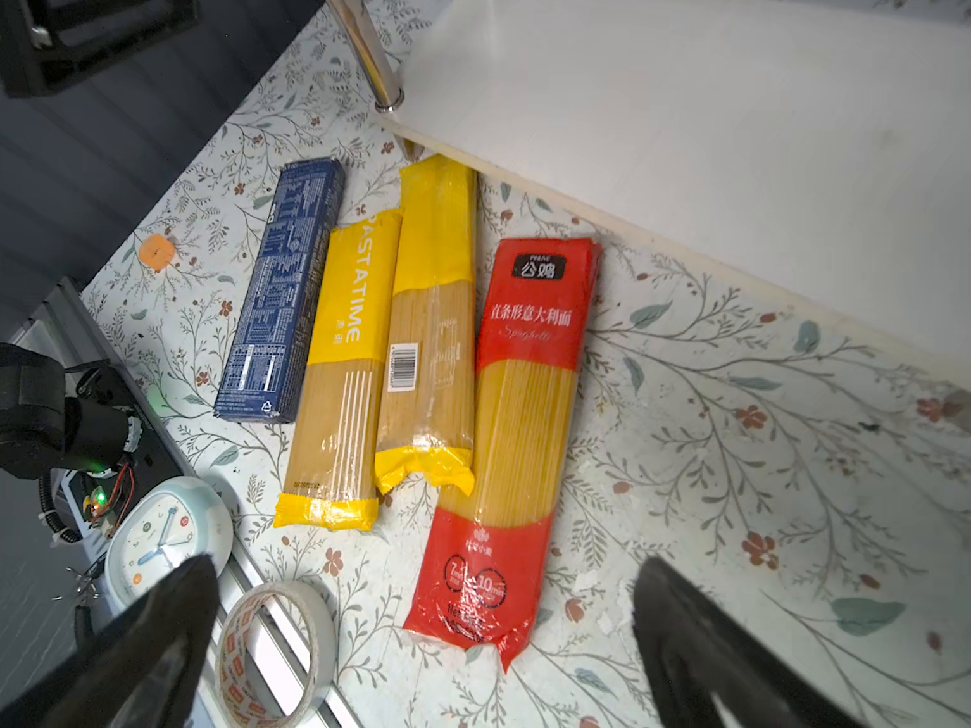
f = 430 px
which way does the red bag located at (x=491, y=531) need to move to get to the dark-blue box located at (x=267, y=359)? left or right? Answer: left
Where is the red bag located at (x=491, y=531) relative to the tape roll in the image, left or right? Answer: right
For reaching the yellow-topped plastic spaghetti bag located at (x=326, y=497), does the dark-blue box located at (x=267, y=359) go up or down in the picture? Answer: down
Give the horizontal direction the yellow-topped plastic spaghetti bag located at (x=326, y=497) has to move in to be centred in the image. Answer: right
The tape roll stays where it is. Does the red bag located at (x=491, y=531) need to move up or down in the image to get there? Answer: down
